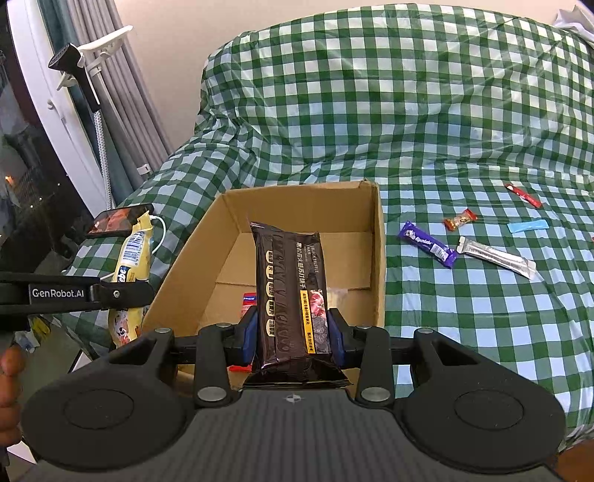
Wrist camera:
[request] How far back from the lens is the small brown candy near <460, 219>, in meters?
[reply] 0.472 m
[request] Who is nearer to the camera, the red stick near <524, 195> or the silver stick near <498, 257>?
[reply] the silver stick
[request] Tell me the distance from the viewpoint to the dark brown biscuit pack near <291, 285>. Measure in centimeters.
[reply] 12.9 cm
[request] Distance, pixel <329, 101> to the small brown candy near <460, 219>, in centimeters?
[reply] 42.8 cm
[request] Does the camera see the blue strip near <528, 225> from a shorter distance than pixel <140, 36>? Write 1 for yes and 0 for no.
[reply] 1
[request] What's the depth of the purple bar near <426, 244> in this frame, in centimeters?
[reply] 45.1 cm
